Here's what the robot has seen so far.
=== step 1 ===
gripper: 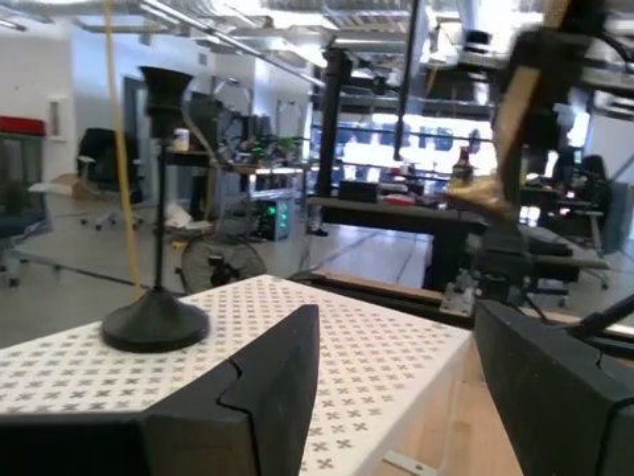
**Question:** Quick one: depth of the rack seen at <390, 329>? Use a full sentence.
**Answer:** Along the camera's viewing axis, the rack seen at <390, 329> is 32.4 cm out.

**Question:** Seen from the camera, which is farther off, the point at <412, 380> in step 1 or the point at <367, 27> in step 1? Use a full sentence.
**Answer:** In terms of distance to the camera, between the point at <412, 380> in step 1 and the point at <367, 27> in step 1 the larger belongs to the point at <367, 27> in step 1.

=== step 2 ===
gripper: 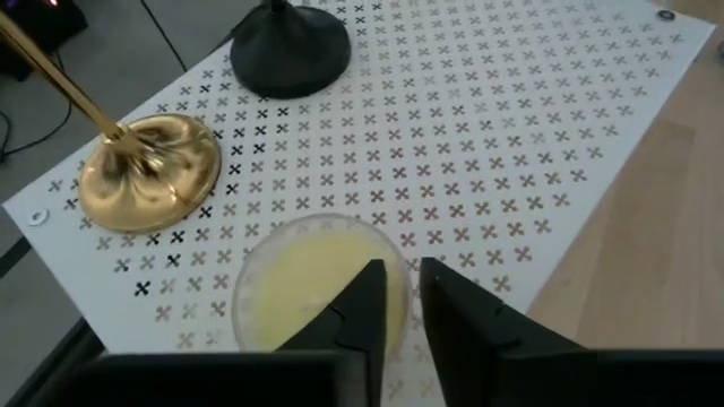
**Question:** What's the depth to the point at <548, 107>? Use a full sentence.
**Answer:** The distance from the camera to the point at <548, 107> is 18.0 cm.

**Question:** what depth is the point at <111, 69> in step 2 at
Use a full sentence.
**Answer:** The point at <111, 69> in step 2 sits 172.3 cm from the camera.

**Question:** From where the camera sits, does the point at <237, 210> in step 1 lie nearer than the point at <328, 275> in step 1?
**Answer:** no

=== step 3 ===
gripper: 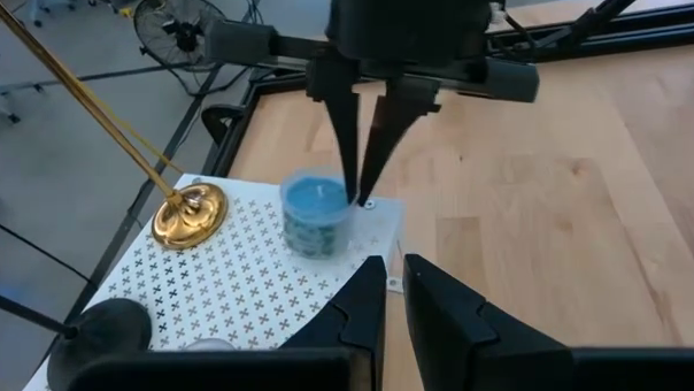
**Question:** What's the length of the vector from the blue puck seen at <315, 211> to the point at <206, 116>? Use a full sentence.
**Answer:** A string stretched from the blue puck seen at <315, 211> to the point at <206, 116> would measure 47.0 cm.

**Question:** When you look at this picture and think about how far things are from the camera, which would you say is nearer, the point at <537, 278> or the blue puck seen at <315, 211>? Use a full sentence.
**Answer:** Of the blue puck seen at <315, 211> and the point at <537, 278>, the one nearer the lens is the blue puck seen at <315, 211>.

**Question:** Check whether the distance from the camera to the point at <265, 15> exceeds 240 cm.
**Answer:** yes

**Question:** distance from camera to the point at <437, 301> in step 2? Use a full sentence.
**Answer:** Looking through the camera, the point at <437, 301> in step 2 is about 8.6 cm away.

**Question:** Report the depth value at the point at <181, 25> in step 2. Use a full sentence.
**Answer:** The z-distance from the camera to the point at <181, 25> in step 2 is 184.1 cm.

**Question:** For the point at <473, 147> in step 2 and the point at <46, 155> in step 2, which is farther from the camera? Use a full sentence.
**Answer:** Of the point at <473, 147> in step 2 and the point at <46, 155> in step 2, the one farther from the camera is the point at <46, 155> in step 2.

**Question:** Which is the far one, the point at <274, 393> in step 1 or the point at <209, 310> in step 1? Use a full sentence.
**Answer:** Of the point at <274, 393> in step 1 and the point at <209, 310> in step 1, the one with the larger depth is the point at <209, 310> in step 1.

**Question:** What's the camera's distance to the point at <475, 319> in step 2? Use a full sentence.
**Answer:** The distance from the camera to the point at <475, 319> in step 2 comes out to 6.8 cm.

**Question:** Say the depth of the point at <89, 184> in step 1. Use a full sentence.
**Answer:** In camera coordinates, the point at <89, 184> in step 1 has a depth of 494.5 cm.

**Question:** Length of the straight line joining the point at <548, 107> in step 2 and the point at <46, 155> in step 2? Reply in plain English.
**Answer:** Straight-line distance, the point at <548, 107> in step 2 to the point at <46, 155> in step 2: 192.6 cm.

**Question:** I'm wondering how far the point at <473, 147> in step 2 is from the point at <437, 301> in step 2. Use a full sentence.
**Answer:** The straight-line distance between the point at <437, 301> in step 2 and the point at <473, 147> in step 2 is 10.5 cm.

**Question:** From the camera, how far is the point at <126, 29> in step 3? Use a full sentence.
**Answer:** The point at <126, 29> in step 3 appears at a camera distance of 346.2 cm.

